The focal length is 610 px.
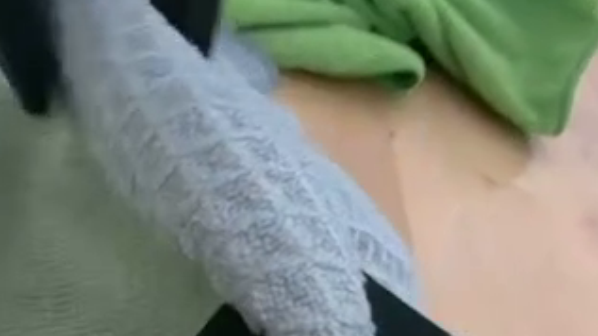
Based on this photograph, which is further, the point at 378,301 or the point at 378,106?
the point at 378,106

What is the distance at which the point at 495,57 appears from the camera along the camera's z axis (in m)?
0.330

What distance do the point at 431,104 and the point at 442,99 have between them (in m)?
0.014

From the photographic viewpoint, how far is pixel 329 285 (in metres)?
0.079

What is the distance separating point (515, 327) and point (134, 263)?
0.530 ft

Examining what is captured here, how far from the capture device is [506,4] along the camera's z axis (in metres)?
0.345

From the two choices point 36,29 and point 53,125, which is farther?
point 53,125

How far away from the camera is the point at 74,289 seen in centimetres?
12.6

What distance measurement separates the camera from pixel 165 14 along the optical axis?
12.8 centimetres

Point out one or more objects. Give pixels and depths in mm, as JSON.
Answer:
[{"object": "grey waffle-weave towel", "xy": [197, 161], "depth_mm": 92}]

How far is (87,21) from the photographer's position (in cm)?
11.3

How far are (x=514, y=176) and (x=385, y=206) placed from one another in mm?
94

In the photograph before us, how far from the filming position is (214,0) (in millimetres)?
126

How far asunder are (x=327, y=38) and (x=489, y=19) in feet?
0.342

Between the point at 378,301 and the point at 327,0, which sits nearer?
the point at 378,301

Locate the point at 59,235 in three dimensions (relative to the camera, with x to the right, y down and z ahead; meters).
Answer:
(-0.054, 0.015, 0.132)

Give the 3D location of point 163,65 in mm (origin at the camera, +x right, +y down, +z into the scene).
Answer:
(-24, -18, 105)

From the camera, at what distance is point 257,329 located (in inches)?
2.97
